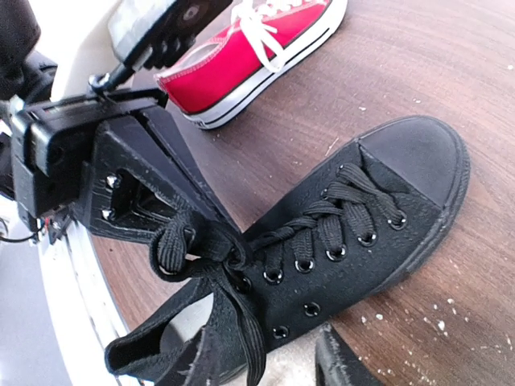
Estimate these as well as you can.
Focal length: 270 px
(1) For an observer way out past the black canvas shoe at (x=367, y=217) and the red shoe at (x=217, y=80), facing the camera, which would be the foreground object, the red shoe at (x=217, y=80) or the black canvas shoe at (x=367, y=217)?
Solution: The red shoe.
(2) A point one quarter of the way from the black canvas shoe at (x=367, y=217) toward the red shoe at (x=217, y=80) lies on which side of the black canvas shoe at (x=367, y=217), right or left?
Solution: Left.
(3) Suppose the red shoe at (x=217, y=80) and the black canvas shoe at (x=367, y=217) traded spots. Would the red shoe at (x=217, y=80) then be nearer the camera than the black canvas shoe at (x=367, y=217)?
Solution: Yes.
(4) From the camera's angle, does the black canvas shoe at (x=367, y=217) head right if it's pushed at the red shoe at (x=217, y=80)?
Solution: No.
